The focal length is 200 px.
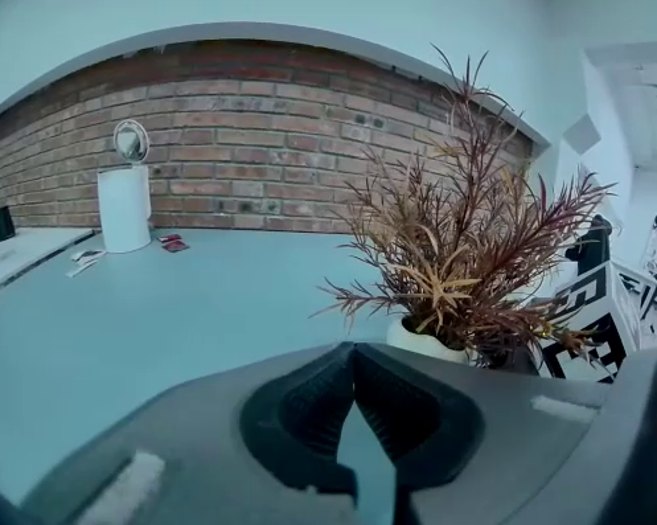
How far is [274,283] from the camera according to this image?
15.37 inches

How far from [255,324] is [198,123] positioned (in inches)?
27.01

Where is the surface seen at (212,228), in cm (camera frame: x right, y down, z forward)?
(-42.2, -11.9, 67.0)

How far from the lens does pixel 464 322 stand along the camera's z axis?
15.6cm

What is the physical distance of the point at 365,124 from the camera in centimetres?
61.5

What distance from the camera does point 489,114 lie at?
1.995ft

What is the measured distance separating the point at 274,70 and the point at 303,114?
189 millimetres

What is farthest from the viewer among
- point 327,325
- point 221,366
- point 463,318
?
point 327,325

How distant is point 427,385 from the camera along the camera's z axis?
0.06m

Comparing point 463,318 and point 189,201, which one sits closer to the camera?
point 463,318

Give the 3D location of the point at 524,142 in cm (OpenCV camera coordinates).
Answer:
(111.6, -68.6, 71.2)

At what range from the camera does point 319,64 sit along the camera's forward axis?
503 millimetres

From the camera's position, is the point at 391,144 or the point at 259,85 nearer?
the point at 259,85

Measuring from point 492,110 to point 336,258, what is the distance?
0.96 metres

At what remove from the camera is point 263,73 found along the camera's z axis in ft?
1.61

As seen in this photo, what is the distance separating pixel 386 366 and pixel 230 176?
2.388 feet

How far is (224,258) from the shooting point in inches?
18.37
